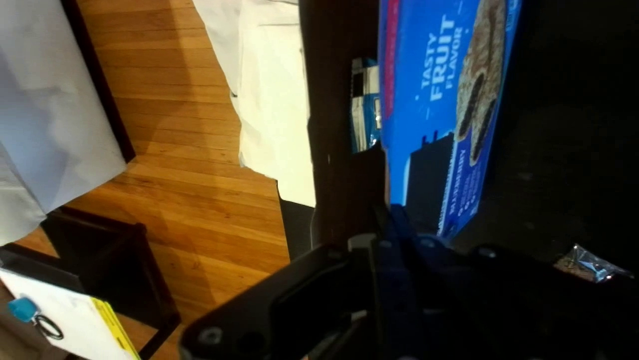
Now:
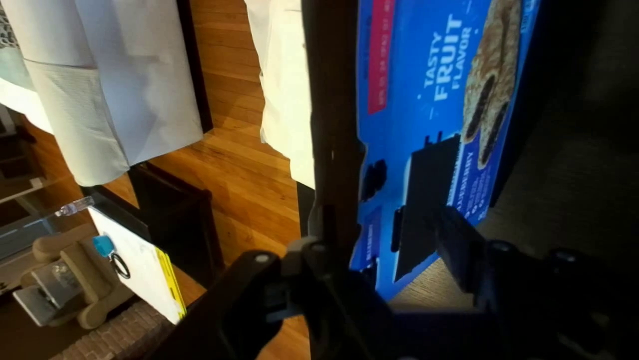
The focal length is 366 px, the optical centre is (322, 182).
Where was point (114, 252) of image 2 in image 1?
[38, 313]
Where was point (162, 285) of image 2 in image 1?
[107, 337]
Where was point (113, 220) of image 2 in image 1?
[30, 278]
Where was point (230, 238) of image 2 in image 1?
[175, 269]
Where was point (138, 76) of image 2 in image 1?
[39, 112]
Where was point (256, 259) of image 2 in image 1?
on the gripper
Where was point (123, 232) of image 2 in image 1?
[46, 288]
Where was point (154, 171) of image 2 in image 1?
[71, 214]
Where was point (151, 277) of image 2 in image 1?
[90, 332]
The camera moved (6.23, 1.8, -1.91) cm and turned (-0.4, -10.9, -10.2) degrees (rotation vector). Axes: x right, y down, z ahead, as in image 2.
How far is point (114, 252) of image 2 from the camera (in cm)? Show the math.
In image 1: (38, 313)
Lens distortion: small
Corrected for the turn = (38, 313) rotated by (0.4, 10.9, 10.2) degrees = (121, 255)
Shift in x = 121 - 114 = 7 px, too small to triangulate
Estimated depth ≈ 260.6 cm
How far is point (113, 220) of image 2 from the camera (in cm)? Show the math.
In image 1: (30, 278)
Lens distortion: small
Corrected for the turn = (30, 278) rotated by (0.4, 10.9, 10.2) degrees = (120, 223)
Shift in x = 120 - 113 = 7 px, too small to triangulate
Estimated depth ≈ 230.4 cm
